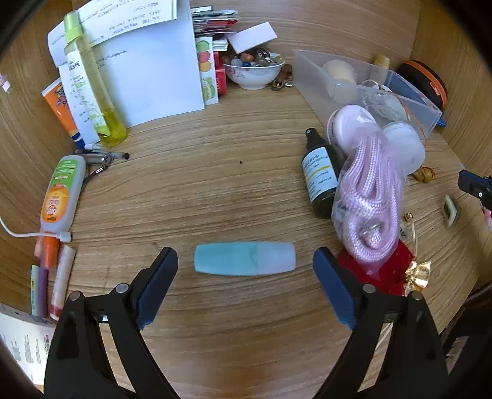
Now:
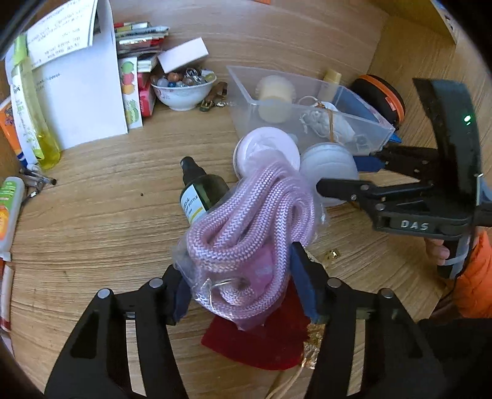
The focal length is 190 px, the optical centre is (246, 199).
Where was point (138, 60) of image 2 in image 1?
[214, 40]
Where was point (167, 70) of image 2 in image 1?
[239, 51]
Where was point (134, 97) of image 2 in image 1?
[211, 75]
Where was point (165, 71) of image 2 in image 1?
[237, 52]
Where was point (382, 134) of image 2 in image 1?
[432, 117]
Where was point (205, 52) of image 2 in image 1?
[274, 35]
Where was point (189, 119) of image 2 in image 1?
[264, 97]
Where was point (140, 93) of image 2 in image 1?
[217, 70]
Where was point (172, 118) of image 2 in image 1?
[247, 96]
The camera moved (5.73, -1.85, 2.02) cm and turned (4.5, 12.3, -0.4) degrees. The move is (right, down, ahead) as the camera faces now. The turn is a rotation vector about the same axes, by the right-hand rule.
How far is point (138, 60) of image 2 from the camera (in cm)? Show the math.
Same point in image 1: (214, 40)
Lens distortion: too large to triangulate
Depth by eye ≈ 16.6 cm
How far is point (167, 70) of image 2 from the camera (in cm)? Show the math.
Same point in image 1: (239, 51)
Lens distortion: too large to triangulate
Depth by eye ≈ 21.1 cm
